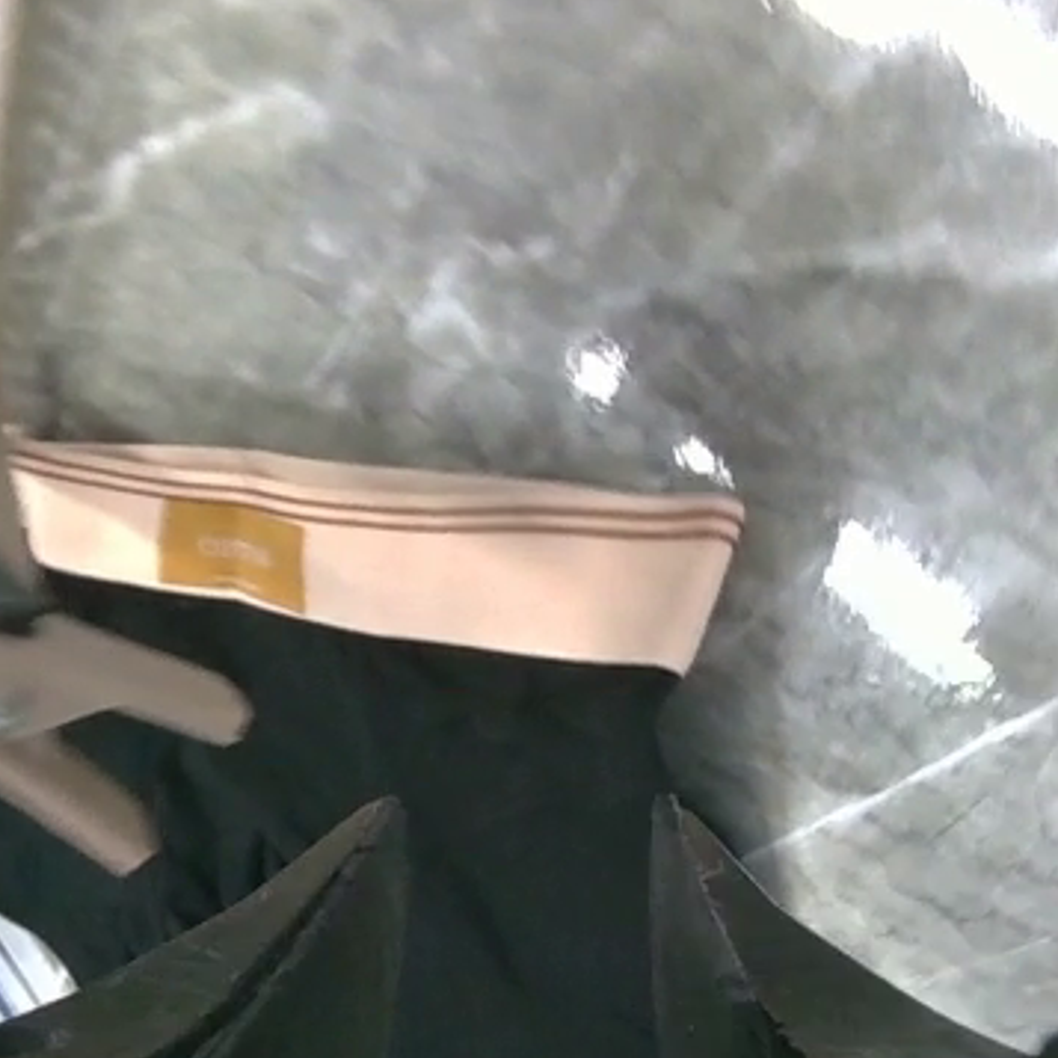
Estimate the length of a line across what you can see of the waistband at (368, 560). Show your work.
Physical size ≈ 3.9 cm
Edge pixels: (361, 632), (377, 470)
Size in the image = √((377 − 361)² + (632 − 470)²) = 163 px
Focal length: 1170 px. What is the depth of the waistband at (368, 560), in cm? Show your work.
Distance from the camera = focal length × physical size / size in the image = 1170 × 3.9 / 163 = 28.0 cm
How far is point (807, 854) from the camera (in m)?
0.228
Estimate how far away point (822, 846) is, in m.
0.226
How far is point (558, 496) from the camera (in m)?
0.251
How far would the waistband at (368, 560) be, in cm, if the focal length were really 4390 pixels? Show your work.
Distance from the camera = focal length × physical size / size in the image = 4390 × 3.9 / 163 = 105.0 cm
